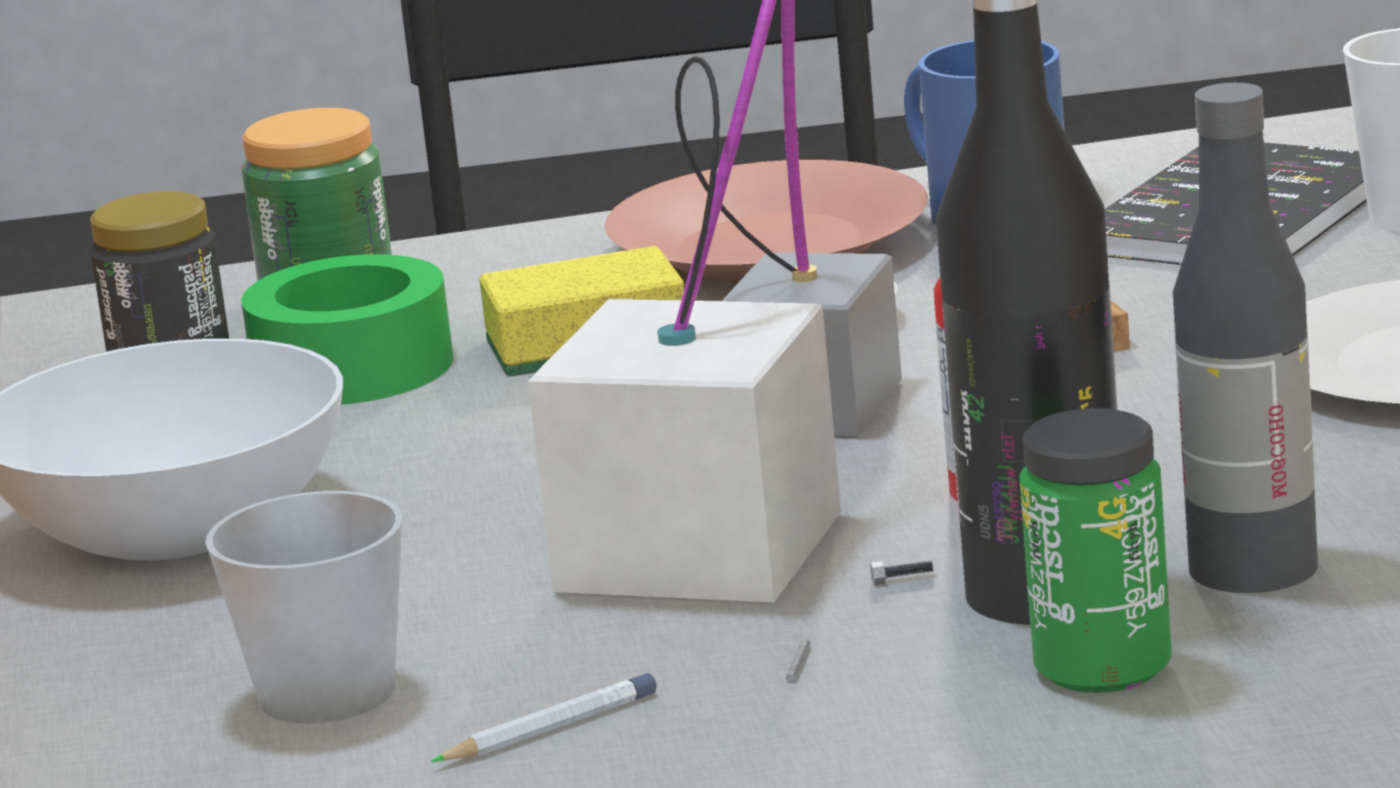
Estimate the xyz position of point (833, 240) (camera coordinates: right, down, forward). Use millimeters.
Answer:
(78, -90, 2385)

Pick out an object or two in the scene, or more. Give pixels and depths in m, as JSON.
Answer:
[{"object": "jar", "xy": [313, 188], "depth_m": 2.311}, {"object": "cup", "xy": [314, 600], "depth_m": 1.797}]

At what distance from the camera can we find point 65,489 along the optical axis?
196.8cm

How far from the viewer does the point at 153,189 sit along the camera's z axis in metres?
5.735

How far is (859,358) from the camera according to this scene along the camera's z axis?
2089 millimetres

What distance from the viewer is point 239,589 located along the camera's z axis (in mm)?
1805

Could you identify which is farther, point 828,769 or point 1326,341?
point 1326,341

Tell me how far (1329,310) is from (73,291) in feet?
2.511

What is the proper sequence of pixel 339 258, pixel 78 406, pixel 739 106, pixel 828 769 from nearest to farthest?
1. pixel 828 769
2. pixel 739 106
3. pixel 78 406
4. pixel 339 258

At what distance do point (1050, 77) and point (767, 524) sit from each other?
1.837 feet

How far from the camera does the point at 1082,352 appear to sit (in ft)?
5.952

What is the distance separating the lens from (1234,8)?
5.782 m

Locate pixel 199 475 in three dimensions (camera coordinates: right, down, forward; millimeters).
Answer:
(-242, 39, 1963)

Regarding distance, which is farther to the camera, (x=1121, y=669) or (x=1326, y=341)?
(x=1326, y=341)

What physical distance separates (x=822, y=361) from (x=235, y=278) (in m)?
0.586

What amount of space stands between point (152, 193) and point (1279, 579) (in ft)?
2.345

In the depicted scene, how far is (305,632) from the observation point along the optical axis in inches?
71.06

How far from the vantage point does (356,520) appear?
186.5cm
